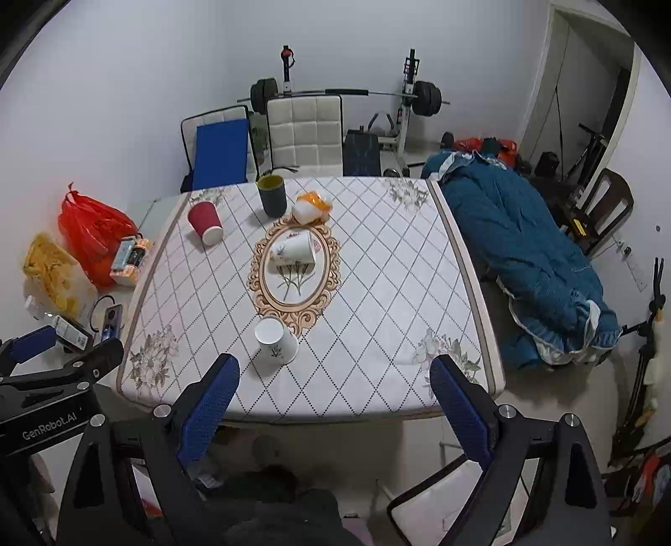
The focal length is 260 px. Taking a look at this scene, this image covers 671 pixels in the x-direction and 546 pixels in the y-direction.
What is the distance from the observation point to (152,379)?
1.472 ft

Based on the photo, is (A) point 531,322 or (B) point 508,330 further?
(B) point 508,330

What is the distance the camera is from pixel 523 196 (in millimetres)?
1338

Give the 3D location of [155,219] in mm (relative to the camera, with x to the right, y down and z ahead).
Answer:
(-634, -233, 745)

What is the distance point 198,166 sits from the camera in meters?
1.138

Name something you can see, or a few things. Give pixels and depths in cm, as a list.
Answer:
- red paper cup (204,221): 61.7 cm
- white flower-printed cup (294,249): 56.7 cm

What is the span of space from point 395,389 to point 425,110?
214.3 centimetres

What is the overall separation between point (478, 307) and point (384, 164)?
2020 millimetres

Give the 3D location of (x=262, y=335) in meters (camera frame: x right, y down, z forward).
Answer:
(-0.120, 0.085, 0.424)

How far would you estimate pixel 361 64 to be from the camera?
1.635 metres

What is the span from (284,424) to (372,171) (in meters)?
1.820

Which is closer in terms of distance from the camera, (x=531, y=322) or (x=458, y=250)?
(x=458, y=250)

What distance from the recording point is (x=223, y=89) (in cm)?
147.3

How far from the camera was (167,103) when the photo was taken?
0.881 meters

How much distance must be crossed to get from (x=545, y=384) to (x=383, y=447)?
3.431 feet

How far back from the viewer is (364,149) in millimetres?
1960

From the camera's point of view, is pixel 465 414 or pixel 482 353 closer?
pixel 465 414

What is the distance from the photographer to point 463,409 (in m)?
0.082
